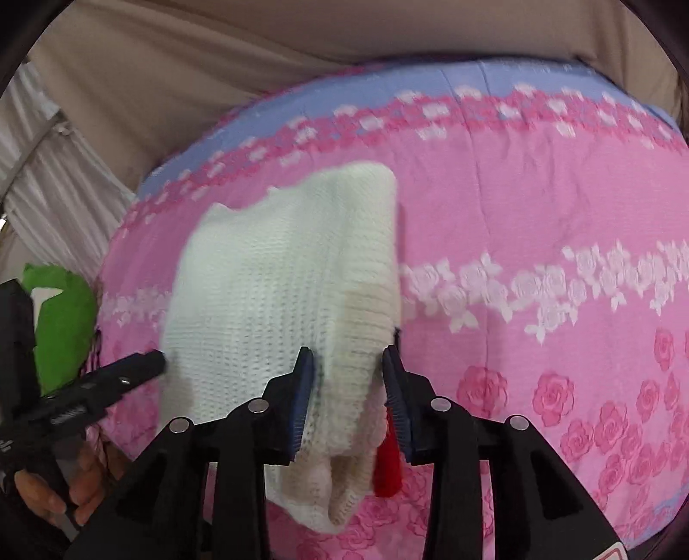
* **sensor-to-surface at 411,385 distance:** 0.09 meters
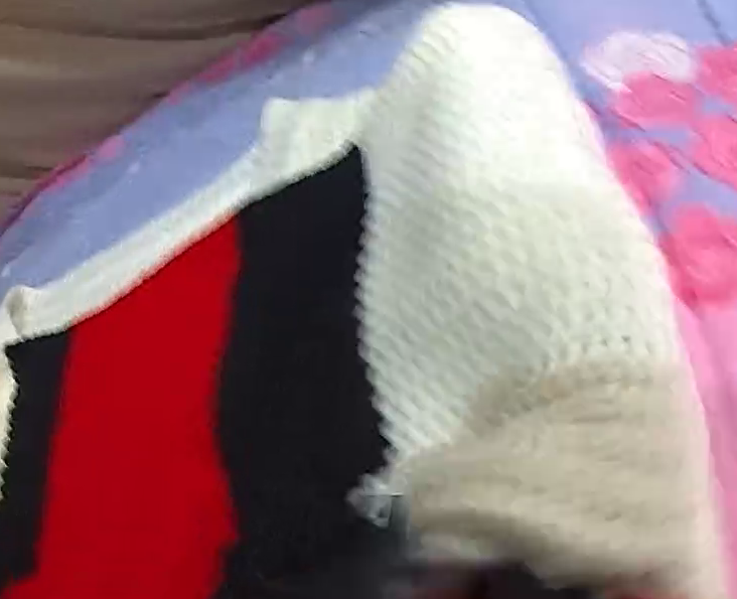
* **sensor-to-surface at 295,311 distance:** 0.20 meters
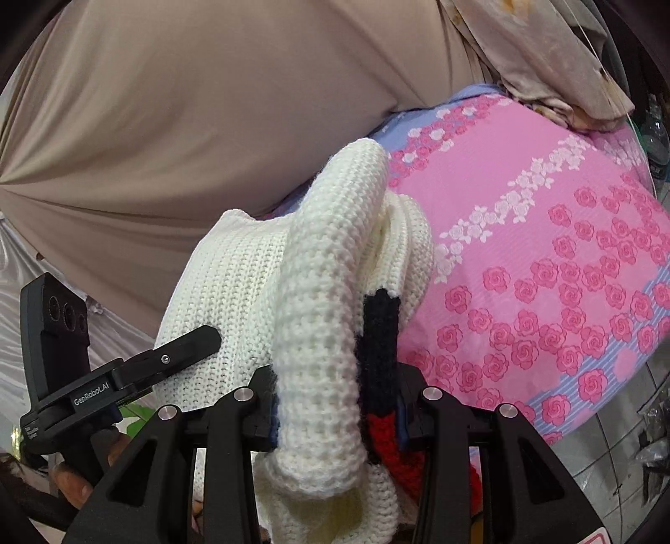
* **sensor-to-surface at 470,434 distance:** 0.06 meters
